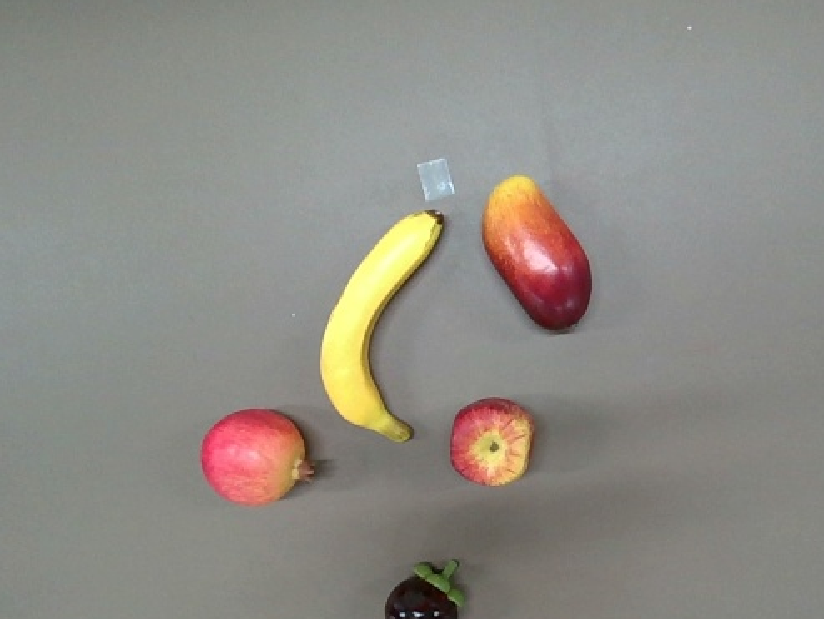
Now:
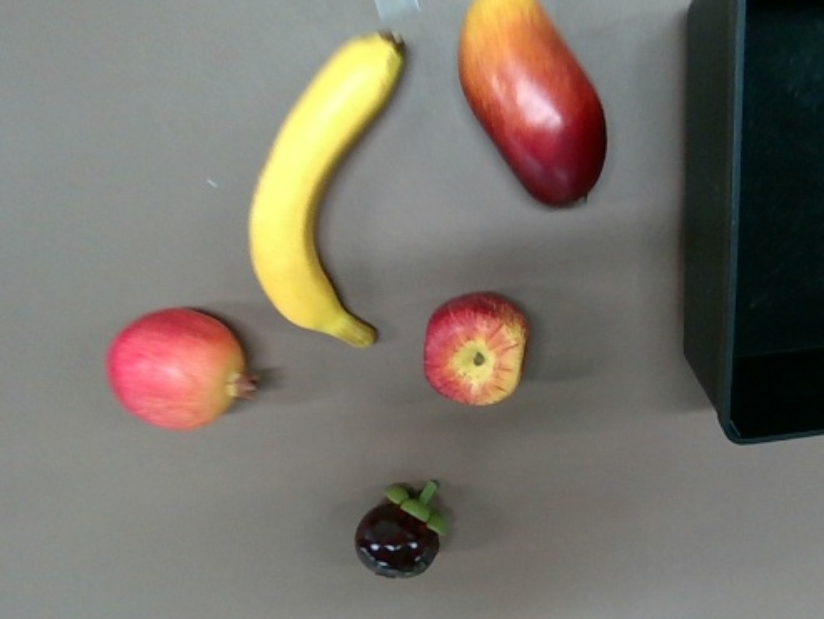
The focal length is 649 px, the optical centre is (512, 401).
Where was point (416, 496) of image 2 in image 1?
[439, 572]
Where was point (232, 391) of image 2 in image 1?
[296, 474]
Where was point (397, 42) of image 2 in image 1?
[438, 215]
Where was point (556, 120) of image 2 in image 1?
[553, 268]
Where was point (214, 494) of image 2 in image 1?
[266, 570]
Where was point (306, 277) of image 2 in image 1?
[360, 384]
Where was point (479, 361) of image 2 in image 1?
[494, 448]
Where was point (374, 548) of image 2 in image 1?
[402, 615]
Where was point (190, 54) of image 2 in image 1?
[289, 225]
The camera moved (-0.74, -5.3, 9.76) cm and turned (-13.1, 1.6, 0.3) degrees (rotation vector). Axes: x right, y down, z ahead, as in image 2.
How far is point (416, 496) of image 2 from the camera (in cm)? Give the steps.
In image 1: (439, 572)
Lens distortion: small
With the camera's turn undone = (439, 572) rotated by (13.1, -1.6, -0.3) degrees = (424, 421)
Shift in y = 421 − 496 = -75 px
Pixels from centre = 421 − 401 = 20 px
Depth = (focal length × move down − pixels from centre × move ahead) / shift = (649 × (-5.3) − 20 × 9.76) / (-75) = (-3439.7 − 195.2) / (-75) = -3634.9 / (-75) = 48.5 cm
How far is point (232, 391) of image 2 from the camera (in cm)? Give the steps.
In image 1: (296, 474)
Lens distortion: small
With the camera's turn undone = (296, 474) rotated by (13.1, -1.6, -0.3) degrees = (276, 326)
Shift in y = 326 − 391 = -65 px
Pixels from centre = 326 − 401 = -75 px
Depth = (focal length × move down − pixels from centre × move ahead) / shift = (649 × (-5.3) − (-75) × 9.76) / (-65) = (-3439.7 − (-732)) / (-65) = -2707.7 / (-65) = 41.7 cm
